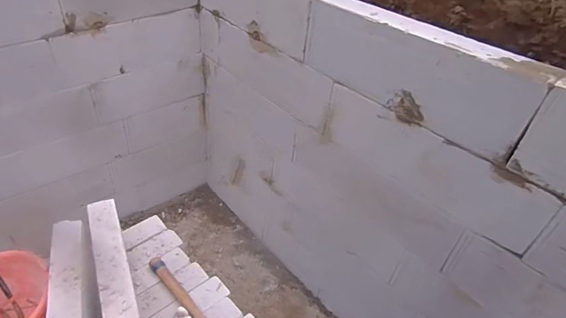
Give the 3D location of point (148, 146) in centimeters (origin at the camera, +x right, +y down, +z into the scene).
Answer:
(-62.7, -5.5, 166.9)

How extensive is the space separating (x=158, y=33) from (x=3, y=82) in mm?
570

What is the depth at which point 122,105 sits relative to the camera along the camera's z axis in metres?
1.466

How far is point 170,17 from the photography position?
140.2cm

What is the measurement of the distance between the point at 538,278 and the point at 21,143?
1602 mm

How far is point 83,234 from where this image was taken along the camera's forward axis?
0.869 m

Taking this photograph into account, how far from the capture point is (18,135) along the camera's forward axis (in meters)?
1.257

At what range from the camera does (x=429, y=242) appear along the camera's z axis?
111.2cm

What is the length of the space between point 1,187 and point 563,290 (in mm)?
1725

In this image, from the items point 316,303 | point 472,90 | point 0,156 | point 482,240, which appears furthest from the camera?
point 316,303

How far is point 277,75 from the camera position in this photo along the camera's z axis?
4.282 ft

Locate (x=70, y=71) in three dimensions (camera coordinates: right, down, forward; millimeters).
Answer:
(-763, -313, 1263)

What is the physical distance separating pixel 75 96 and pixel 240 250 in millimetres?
1004

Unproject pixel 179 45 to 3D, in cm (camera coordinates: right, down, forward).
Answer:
(-42.1, -45.7, 148.7)

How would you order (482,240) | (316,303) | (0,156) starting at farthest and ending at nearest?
(316,303) → (0,156) → (482,240)

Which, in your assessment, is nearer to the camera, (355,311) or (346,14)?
(346,14)

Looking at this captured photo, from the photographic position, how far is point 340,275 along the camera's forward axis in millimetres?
1504

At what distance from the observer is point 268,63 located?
1.317 metres

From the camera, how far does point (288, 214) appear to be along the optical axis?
1626 millimetres

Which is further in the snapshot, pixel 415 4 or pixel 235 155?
pixel 235 155

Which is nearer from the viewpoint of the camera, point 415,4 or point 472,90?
point 472,90

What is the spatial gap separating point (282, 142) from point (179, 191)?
0.747 meters

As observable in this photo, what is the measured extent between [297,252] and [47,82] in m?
1.203
